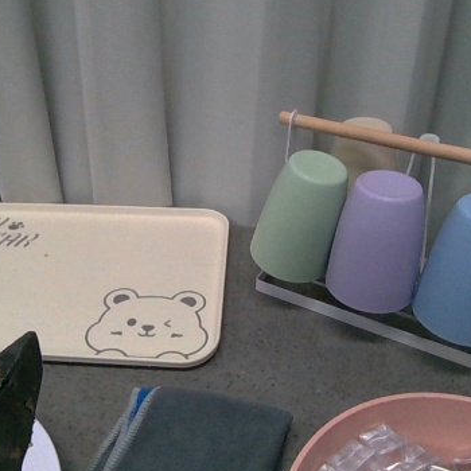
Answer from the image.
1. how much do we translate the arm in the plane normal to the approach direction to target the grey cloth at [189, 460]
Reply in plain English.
2.1 cm to the left and 26.0 cm down in the tool frame.
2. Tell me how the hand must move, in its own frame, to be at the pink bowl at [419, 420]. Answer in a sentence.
In the end effector's own frame, reaching the pink bowl at [419, 420] takes a move of 12.1 cm to the right, 19.5 cm down and 14.6 cm forward.
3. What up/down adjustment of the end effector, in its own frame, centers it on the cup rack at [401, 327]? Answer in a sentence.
For the arm to point straight at the cup rack at [401, 327], its up/down shift in the gripper's frame is 26.0 cm down.
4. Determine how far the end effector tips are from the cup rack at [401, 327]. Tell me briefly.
43.7 cm, roughly.
